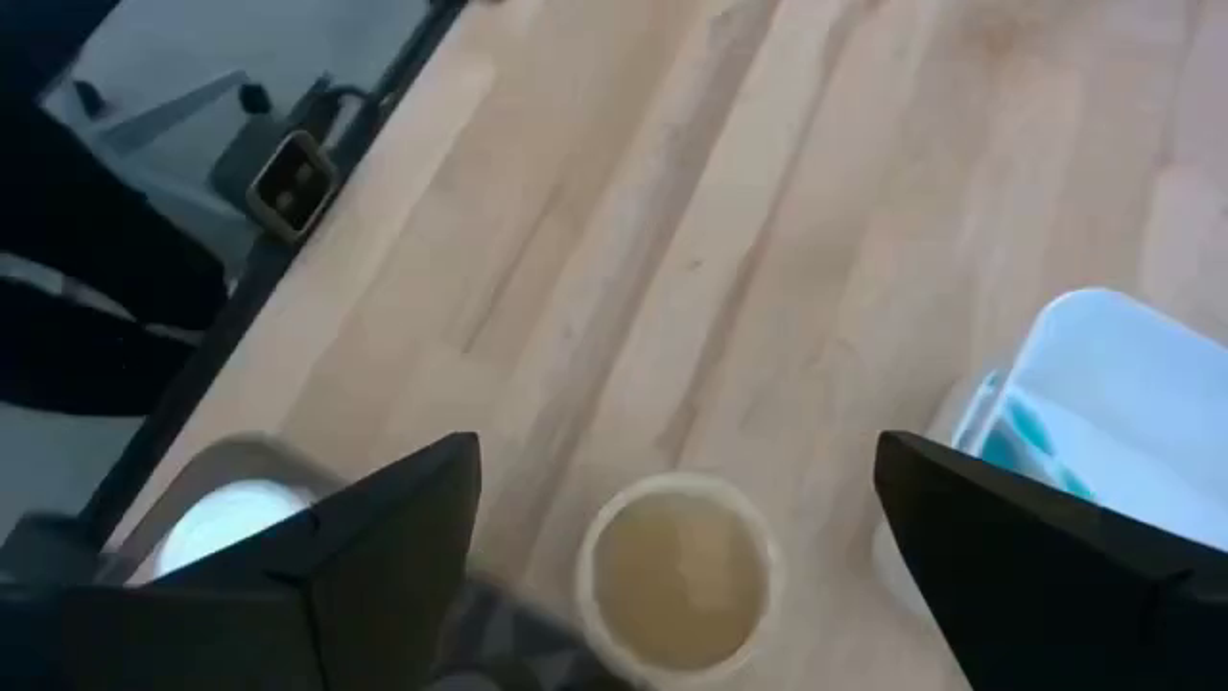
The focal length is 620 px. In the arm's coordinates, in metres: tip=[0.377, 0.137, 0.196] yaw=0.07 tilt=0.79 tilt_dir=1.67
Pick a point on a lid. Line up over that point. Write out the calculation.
Lid: pixel (676, 565)
Where the gripper would land: (660, 529)
Gap right in the picture ≈ 0.004 m
Gap up in the picture ≈ -0.010 m
Picture right, in the arm's axes = (cos(yaw), sin(yaw)) = (cos(0.07), sin(0.07)) = (0.998, 0.070)
Picture up, in the arm's axes = (-sin(yaw), cos(yaw)) = (-0.070, 0.998)
Move = gap right × picture right + gap up × picture up = 0.004 × (0.998, 0.070) + (-0.010) × (-0.070, 0.998) = (0.005, -0.010) m
Target = tip + move = (0.377, 0.137) + (0.005, -0.010) = (0.382, 0.127) m
Distance to move = √(0.005² + (-0.010)²) = 0.011 m
Lined up to begin with (within 0.02 m)? 0.011 < 0.02, so yes
